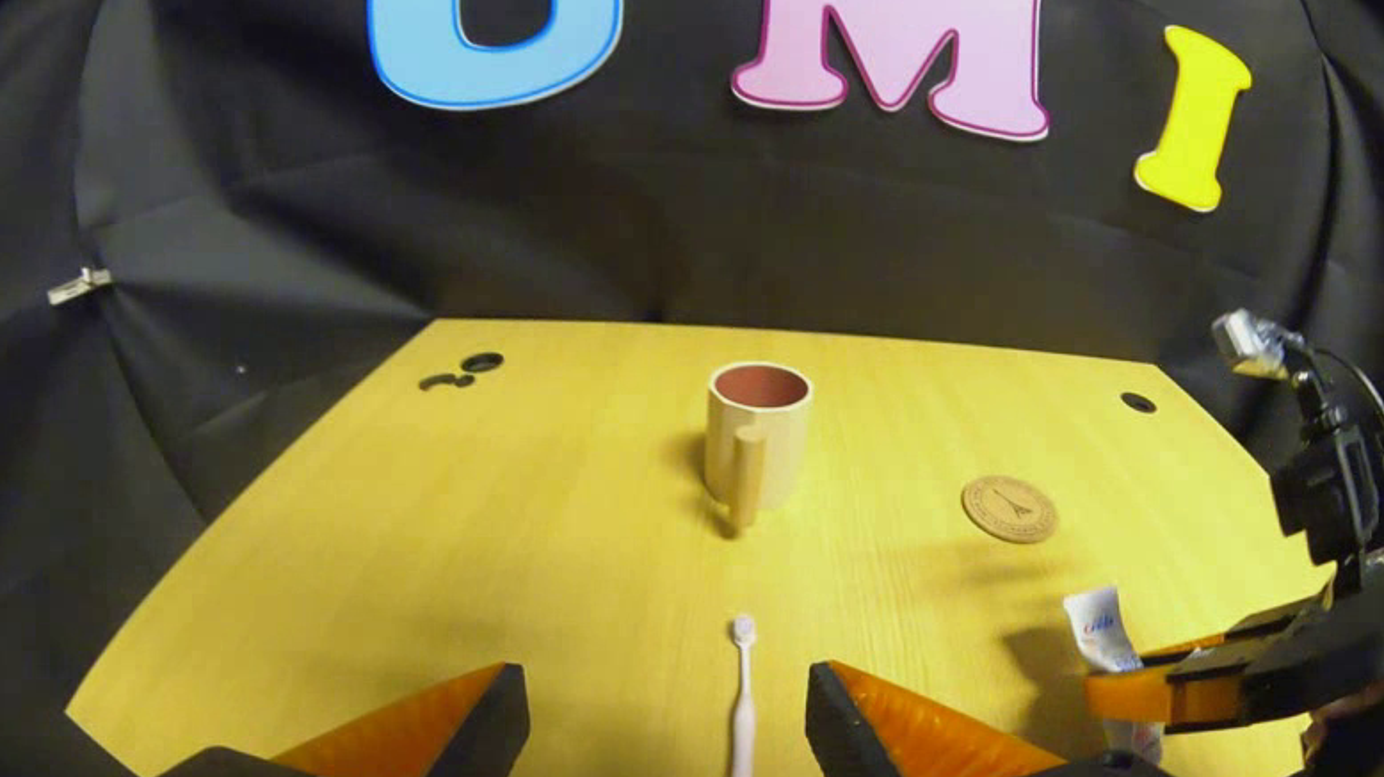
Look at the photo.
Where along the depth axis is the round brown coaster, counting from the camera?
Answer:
That's 0.410 metres.
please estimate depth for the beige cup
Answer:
That's 0.355 metres.
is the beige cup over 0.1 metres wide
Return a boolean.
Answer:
False
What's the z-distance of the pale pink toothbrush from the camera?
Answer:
Roughly 0.247 metres.
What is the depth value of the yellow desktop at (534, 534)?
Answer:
0.400 metres from the camera.
